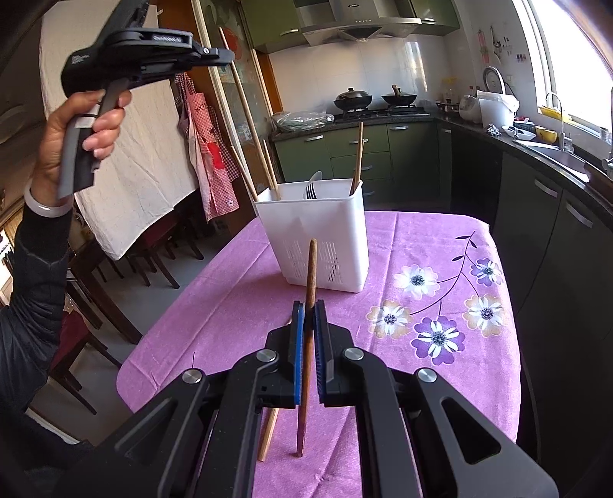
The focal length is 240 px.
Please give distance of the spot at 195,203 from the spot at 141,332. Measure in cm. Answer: 127.9 cm
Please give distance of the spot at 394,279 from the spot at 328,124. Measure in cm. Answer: 164.8 cm
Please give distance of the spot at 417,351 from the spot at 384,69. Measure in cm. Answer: 231.7 cm
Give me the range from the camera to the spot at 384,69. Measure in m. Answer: 1.583 m
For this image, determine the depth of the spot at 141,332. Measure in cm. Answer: 138.9 cm
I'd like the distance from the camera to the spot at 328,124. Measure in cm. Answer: 163.0 cm
